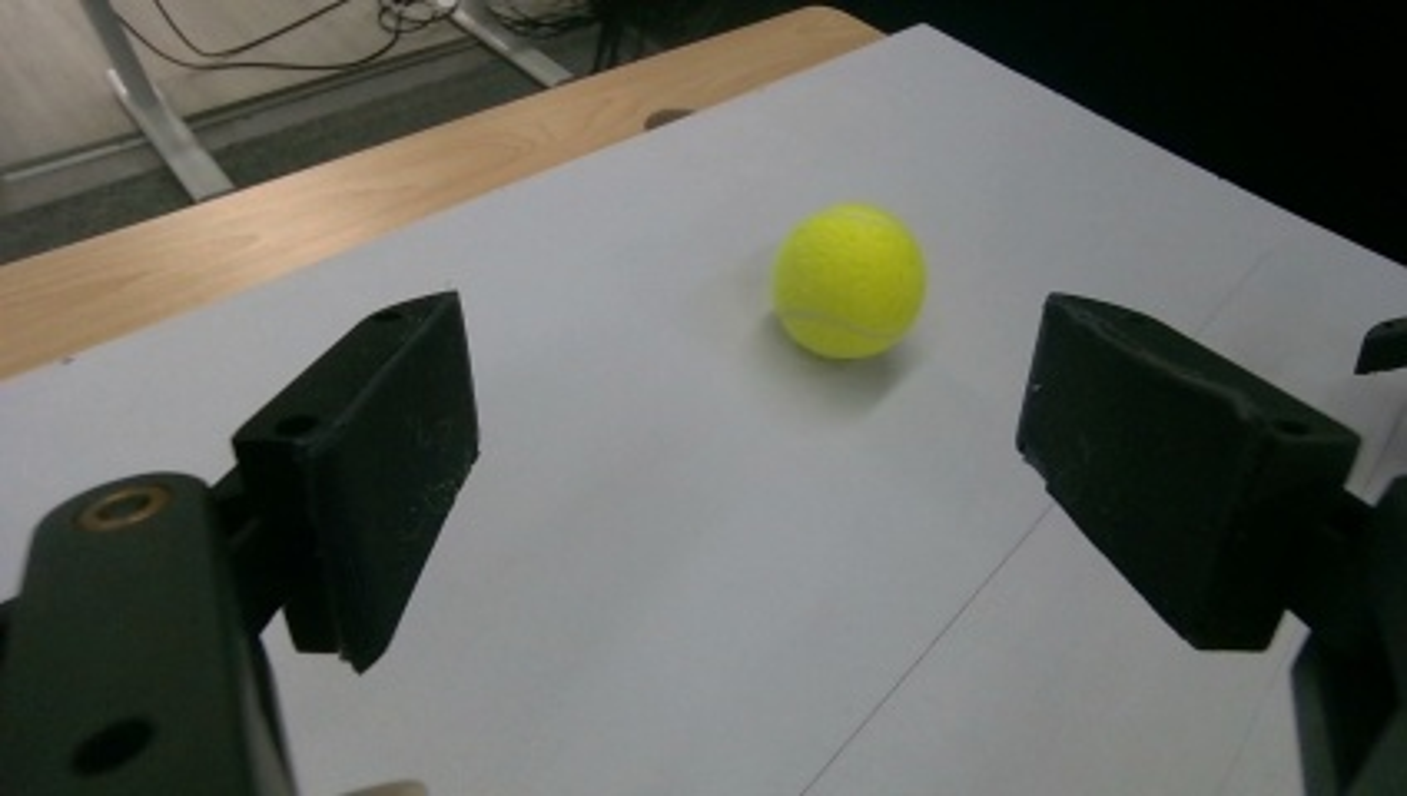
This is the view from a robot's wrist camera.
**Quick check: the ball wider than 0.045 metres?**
yes

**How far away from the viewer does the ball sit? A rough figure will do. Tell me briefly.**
The ball has a depth from the camera of 0.29 metres.

